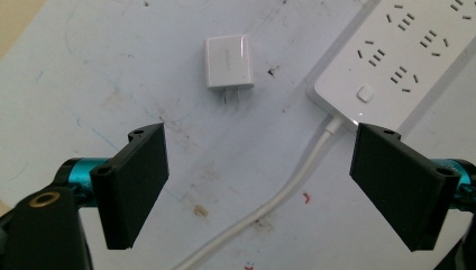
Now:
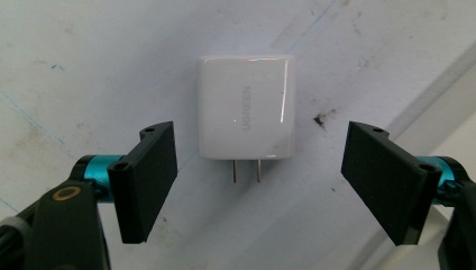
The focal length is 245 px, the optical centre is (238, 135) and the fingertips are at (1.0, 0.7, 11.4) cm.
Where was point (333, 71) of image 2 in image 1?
[275, 46]
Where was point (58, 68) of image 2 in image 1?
[131, 56]
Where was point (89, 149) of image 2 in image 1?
[146, 98]
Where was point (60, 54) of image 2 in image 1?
[132, 49]
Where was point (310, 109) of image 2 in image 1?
[265, 67]
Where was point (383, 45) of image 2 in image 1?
[300, 31]
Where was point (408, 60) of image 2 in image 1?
[314, 37]
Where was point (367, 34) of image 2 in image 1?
[290, 26]
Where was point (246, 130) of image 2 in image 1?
[228, 70]
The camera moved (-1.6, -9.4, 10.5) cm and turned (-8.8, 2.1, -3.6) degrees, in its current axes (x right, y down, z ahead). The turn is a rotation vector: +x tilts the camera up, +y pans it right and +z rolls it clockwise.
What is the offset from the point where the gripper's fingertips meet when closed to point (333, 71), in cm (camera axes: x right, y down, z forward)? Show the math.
In image 1: (275, 46)
Lens distortion: small
Corrected for the turn = (275, 46) rotated by (8.8, -2.1, 3.6) degrees = (275, 4)
Parallax in y = 4 - 71 = -67 px
Pixels from centre = 4 - 135 = -131 px
Depth = (focal length × move down - pixels from centre × move ahead) / parallax = (245 × (-9.4) - (-131) × 10.5) / (-67) = (-2303 - (-1375.5)) / (-67) = -927.5 / (-67) = 13.8 cm
Right of the camera = (x - centre x) × depth / focal length = (333 - 238) × 13.8 / 245 = 5.4 cm
Down from the camera = (y - centre y) × depth / focal length = (71 - 135) × 13.8 / 245 = -3.6 cm
Offset = (right, down, depth) - fingertips = (5.4, -3.6, 13.8) - (1.0, 0.7, 11.4) = (4.4, -4.3, 2.4) cm
Would closing now pinch that exact spot? no
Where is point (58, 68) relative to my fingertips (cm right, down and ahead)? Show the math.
In image 1: (131, 56)
Lens distortion: small
Corrected for the turn = (131, 56) rotated by (8.8, -2.1, 3.6) degrees = (119, 2)
Parallax in y = 2 - 68 = -66 px
Pixels from centre = 2 - 135 = -133 px
Depth = (focal length × move down - pixels from centre × move ahead) / parallax = (245 × (-9.4) - (-133) × 10.5) / (-66) = (-2303 - (-1396.5)) / (-66) = -906.5 / (-66) = 13.7 cm
Right of the camera = (x - centre x) × depth / focal length = (58 - 238) × 13.7 / 245 = -10.1 cm
Down from the camera = (y - centre y) × depth / focal length = (68 - 135) × 13.7 / 245 = -3.7 cm
Offset = (right, down, depth) - fingertips = (-10.1, -3.7, 13.7) - (1.0, 0.7, 11.4) = (-11.1, -4.4, 2.3) cm
Would closing now pinch that exact spot? no
